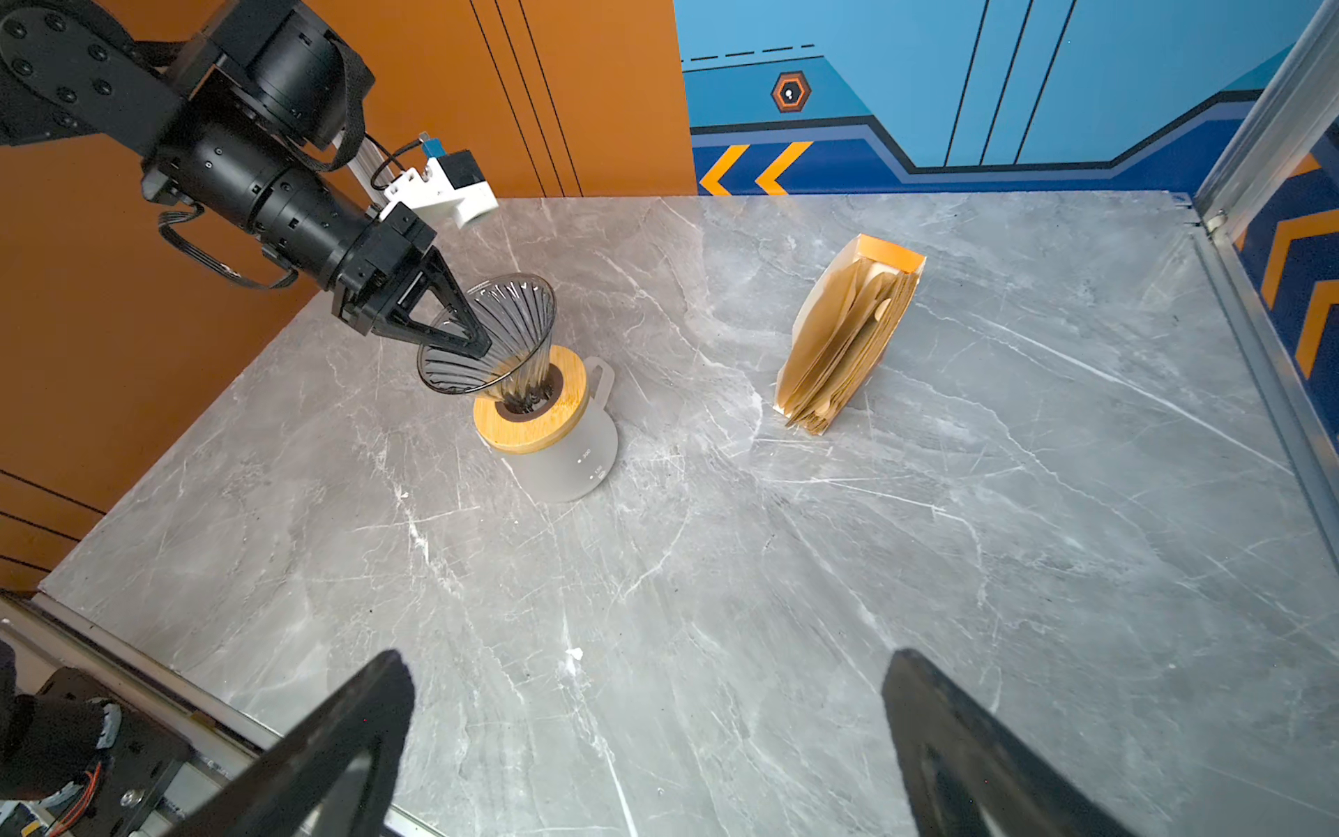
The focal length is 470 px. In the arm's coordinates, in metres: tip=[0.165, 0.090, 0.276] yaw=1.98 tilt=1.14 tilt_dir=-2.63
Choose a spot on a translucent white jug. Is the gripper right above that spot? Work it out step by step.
Translucent white jug: at (572, 464)
Where the gripper would land: (740, 754)
Gap right in the image ≈ -0.115 m
Gap up in the image ≈ 0.190 m
Image right, in the arm's axes = (cos(yaw), sin(yaw)) = (cos(1.98), sin(1.98)) = (-0.398, 0.917)
Image up, in the arm's axes = (-sin(yaw), cos(yaw)) = (-0.917, -0.398)
Move = gap right * image right + gap up * image up = -0.115 * (-0.398, 0.917) + 0.190 * (-0.917, -0.398) = (-0.128, -0.181) m
New position = tip + move = (0.165, 0.090) + (-0.128, -0.181) = (0.037, -0.091) m
Length of the move = sqrt((-0.128)^2 + (-0.181)^2) = 0.222 m
Lined up (within 0.02 m)? 0.222 >= 0.02, so no
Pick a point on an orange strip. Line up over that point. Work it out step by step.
Orange strip: at (890, 254)
Where the gripper would land: (740, 754)
Gap right in the image ≈ 0.165 m
Gap up in the image ≈ 0.300 m
Image right, in the arm's axes = (cos(yaw), sin(yaw)) = (cos(1.98), sin(1.98)) = (-0.398, 0.917)
Image up, in the arm's axes = (-sin(yaw), cos(yaw)) = (-0.917, -0.398)
Move = gap right * image right + gap up * image up = 0.165 * (-0.398, 0.917) + 0.300 * (-0.917, -0.398) = (-0.341, 0.032) m
New position = tip + move = (0.165, 0.090) + (-0.341, 0.032) = (-0.176, 0.122) m
Length of the move = sqrt((-0.341)^2 + 0.032^2) = 0.342 m
Lined up before moving (within 0.02 m)? 0.342 >= 0.02, so no
